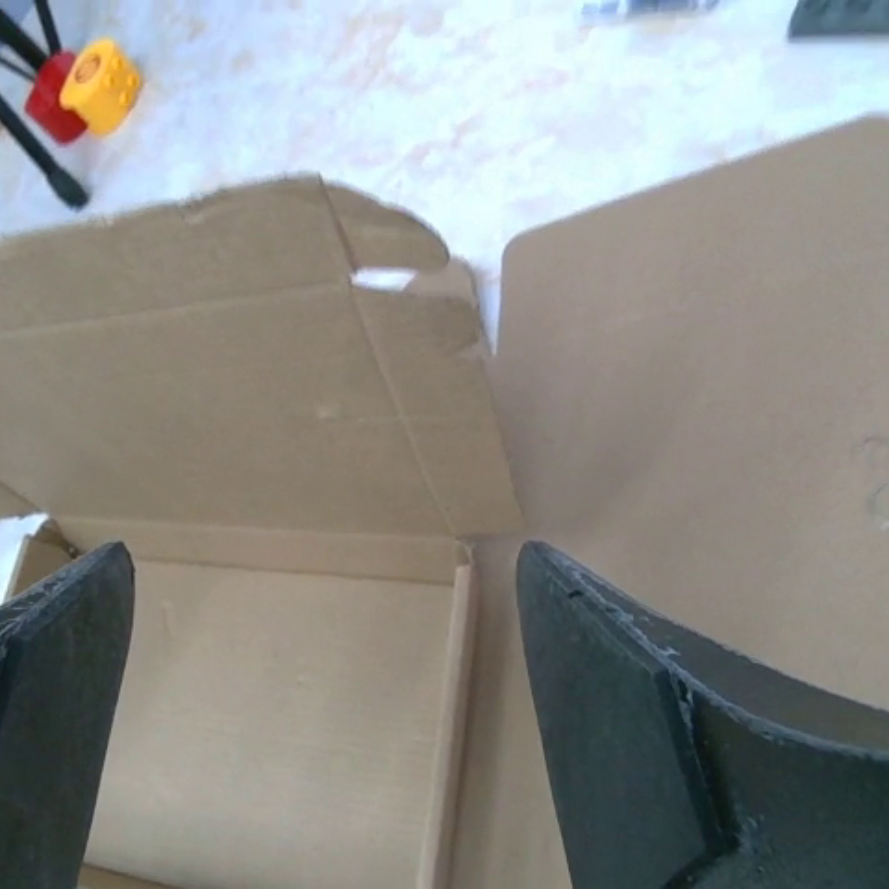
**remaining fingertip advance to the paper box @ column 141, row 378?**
92 millimetres

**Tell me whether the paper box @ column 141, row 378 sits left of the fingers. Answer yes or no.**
Yes

